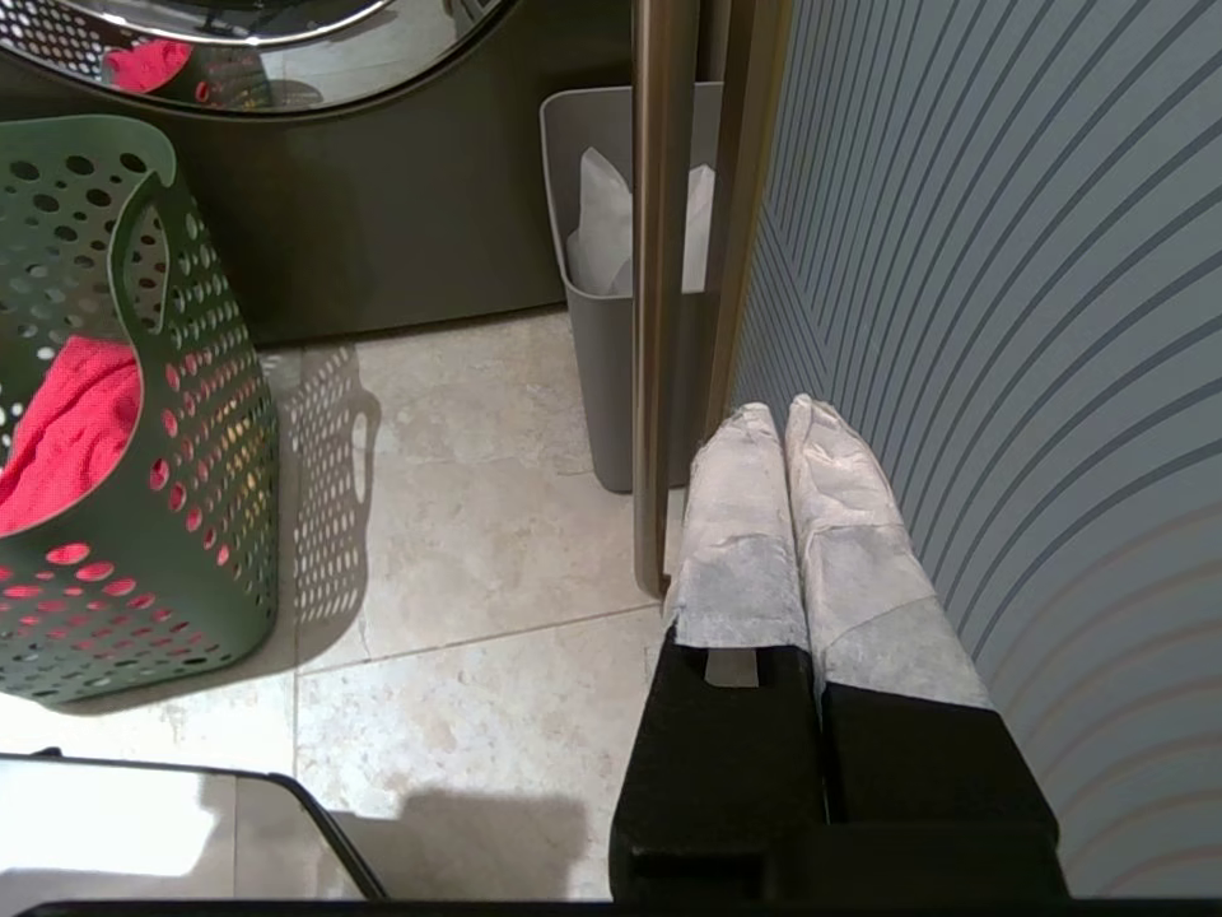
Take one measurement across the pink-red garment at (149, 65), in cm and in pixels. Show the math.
Actual span ~ 6.2 cm
Endpoints: (113, 76), (189, 55)
Apparent span = sqrt((189 - 113)**2 + (76 - 55)**2) = 79 px
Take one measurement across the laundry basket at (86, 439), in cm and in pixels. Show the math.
Actual span ~ 46.5 cm
Endpoints: (86, 117), (86, 696)
Apparent span = 696 - 117 = 579 px
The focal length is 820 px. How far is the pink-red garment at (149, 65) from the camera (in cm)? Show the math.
Distance = focal length * actual span / apparent span = 820 * 6.2 / 79 = 64.4 cm
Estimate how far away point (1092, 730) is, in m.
0.24
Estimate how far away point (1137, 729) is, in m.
0.22
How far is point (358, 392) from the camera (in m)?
0.89
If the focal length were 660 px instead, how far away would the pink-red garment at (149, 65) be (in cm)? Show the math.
Distance = focal length * actual span / apparent span = 660 * 6.2 / 79 = 51.8 cm
